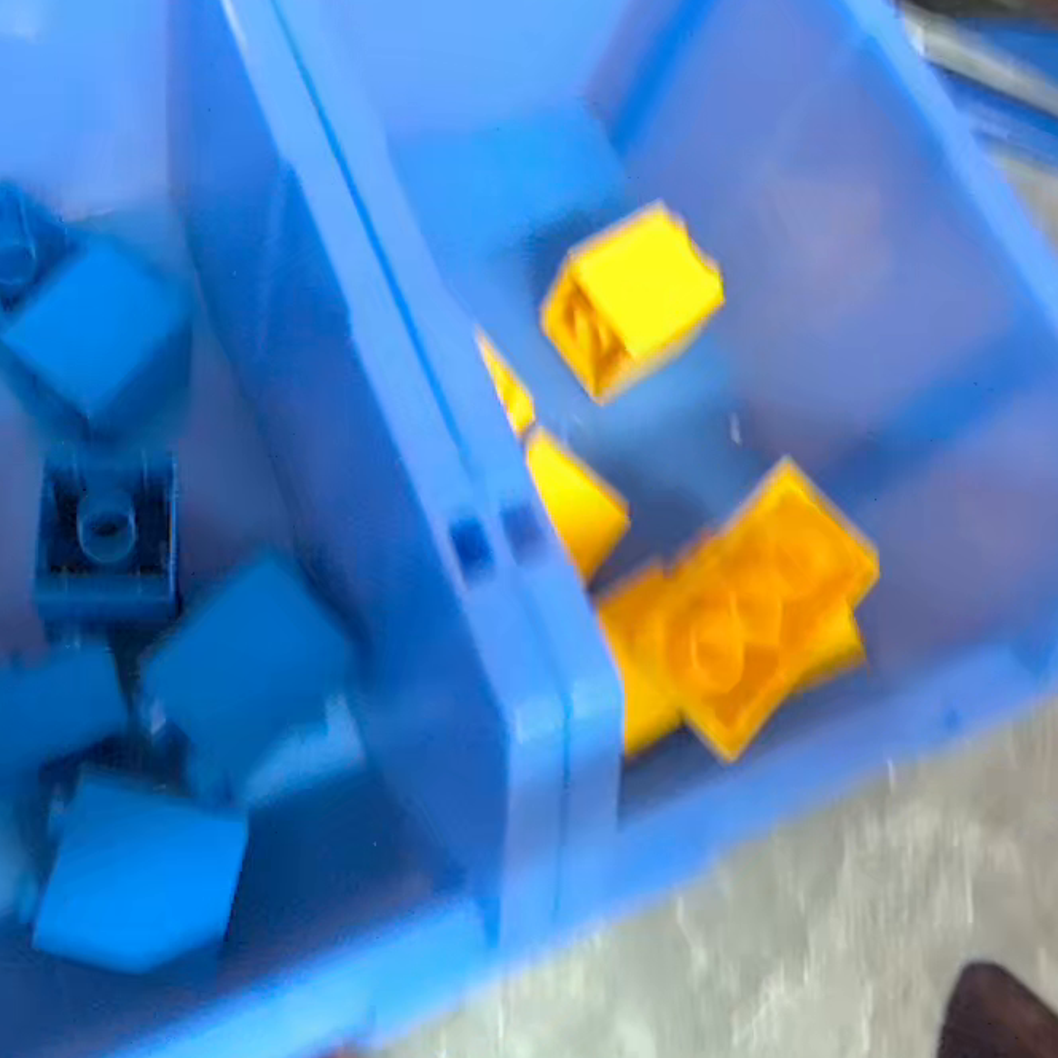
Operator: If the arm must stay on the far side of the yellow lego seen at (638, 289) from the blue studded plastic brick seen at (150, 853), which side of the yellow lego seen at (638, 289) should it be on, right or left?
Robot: Right.
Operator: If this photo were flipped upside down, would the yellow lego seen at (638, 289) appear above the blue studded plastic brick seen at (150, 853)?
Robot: No.
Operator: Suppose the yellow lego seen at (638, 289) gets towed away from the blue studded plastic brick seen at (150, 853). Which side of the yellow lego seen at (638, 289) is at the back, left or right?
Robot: Left.
